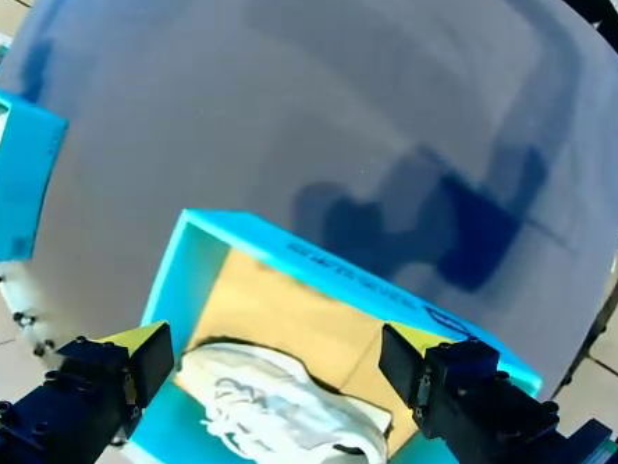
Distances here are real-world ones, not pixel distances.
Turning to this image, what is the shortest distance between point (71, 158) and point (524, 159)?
718 millimetres

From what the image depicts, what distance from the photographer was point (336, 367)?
13.68 inches

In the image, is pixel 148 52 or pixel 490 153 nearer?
pixel 490 153

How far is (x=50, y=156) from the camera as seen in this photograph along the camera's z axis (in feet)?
1.246

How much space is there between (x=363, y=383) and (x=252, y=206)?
0.270m

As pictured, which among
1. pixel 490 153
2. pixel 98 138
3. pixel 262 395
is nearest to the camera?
pixel 262 395

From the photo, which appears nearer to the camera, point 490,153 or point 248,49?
point 490,153

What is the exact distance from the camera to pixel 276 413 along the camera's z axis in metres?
0.268

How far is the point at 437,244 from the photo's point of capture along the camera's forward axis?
0.332m

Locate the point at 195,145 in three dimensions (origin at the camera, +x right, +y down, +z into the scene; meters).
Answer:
(-0.149, -0.114, 0.358)

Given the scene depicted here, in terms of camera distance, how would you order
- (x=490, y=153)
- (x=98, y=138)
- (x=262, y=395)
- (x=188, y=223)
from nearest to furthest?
(x=188, y=223) → (x=262, y=395) → (x=490, y=153) → (x=98, y=138)

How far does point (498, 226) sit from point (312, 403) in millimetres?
310

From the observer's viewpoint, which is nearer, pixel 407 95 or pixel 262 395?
pixel 262 395

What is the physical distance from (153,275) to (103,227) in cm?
12.2

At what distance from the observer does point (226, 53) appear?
0.348 meters

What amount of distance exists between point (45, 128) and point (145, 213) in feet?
0.925

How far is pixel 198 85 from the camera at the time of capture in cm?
35.4

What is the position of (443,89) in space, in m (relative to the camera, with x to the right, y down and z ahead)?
(0.179, -0.178, 0.321)

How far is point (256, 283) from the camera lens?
352 millimetres

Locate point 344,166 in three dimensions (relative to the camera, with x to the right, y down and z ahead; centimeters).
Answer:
(4.2, -7.6, 33.9)

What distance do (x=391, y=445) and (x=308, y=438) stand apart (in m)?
0.189

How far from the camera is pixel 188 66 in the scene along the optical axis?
1.163 ft

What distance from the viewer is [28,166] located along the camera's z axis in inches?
13.18
